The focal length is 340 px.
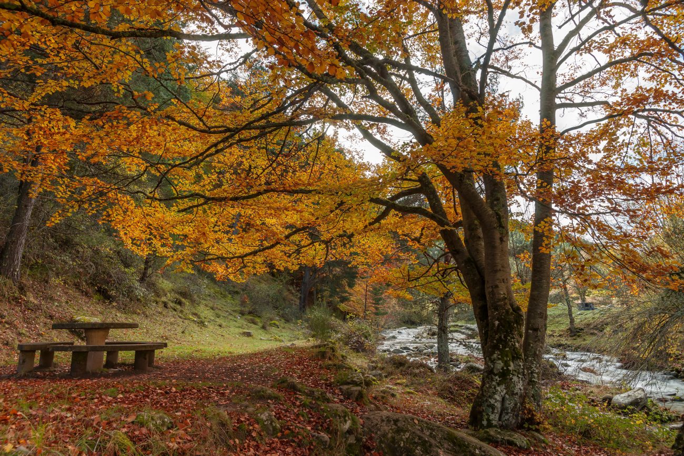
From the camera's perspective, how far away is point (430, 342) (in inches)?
773

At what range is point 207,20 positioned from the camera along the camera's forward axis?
390cm

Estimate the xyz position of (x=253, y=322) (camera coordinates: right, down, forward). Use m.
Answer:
(-5.29, 5.62, 20.30)

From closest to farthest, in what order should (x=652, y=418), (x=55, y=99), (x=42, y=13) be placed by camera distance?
1. (x=42, y=13)
2. (x=652, y=418)
3. (x=55, y=99)

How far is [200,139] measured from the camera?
6.94m

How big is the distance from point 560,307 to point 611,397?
65.7 ft

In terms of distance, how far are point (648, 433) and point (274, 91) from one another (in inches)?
398

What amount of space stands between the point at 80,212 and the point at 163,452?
438 inches

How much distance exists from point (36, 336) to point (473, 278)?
10.2 meters

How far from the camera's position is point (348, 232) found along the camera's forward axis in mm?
7773

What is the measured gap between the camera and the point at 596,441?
20.6ft

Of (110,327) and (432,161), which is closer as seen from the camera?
(432,161)

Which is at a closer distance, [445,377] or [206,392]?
[206,392]

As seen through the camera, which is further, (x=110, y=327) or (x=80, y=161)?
(x=80, y=161)

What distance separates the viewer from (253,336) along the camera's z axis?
17484mm

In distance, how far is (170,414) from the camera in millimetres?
3469

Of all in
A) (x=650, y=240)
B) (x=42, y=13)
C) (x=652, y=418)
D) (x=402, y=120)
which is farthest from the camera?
(x=652, y=418)

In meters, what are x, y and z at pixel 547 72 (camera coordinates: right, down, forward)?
(4.28, -3.23, 7.07)

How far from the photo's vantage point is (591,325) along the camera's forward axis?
9250 mm

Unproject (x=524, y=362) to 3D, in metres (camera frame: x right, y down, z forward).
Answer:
(3.22, 2.37, 5.99)

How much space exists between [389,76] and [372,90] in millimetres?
427

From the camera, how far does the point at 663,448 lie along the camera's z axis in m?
6.41

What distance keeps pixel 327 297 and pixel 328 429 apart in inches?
940
